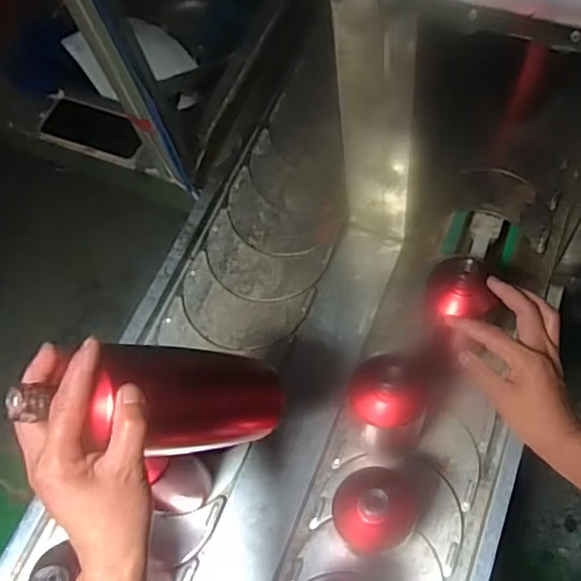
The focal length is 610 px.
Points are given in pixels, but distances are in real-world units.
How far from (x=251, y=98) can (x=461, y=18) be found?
0.580m

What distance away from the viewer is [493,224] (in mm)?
889

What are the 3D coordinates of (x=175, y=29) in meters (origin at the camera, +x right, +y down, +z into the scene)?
(-0.228, -0.538, 1.401)

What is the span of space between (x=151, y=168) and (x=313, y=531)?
620mm

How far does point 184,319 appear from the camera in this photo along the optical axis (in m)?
0.870

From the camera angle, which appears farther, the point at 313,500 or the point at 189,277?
the point at 189,277

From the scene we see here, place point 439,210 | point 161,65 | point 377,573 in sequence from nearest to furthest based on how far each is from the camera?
point 377,573
point 439,210
point 161,65

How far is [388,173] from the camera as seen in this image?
75.6 cm

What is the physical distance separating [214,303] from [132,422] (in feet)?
1.564

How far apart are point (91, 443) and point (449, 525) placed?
446mm

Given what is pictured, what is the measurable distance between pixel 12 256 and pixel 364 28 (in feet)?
4.607

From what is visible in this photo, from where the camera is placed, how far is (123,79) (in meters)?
0.849

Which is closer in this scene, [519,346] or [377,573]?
[519,346]

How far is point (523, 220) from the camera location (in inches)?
34.37

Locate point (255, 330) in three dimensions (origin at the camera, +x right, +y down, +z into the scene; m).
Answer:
(-0.045, 0.057, 0.856)

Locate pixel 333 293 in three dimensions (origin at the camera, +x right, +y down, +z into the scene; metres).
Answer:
(0.061, 0.006, 0.852)

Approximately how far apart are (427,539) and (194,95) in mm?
877

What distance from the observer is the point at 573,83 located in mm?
865

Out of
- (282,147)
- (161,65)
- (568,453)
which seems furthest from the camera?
(161,65)

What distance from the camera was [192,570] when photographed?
0.705 m

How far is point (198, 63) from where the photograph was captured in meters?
1.247

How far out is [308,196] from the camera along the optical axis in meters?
0.953

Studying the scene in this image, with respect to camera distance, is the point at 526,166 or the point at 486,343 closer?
the point at 486,343
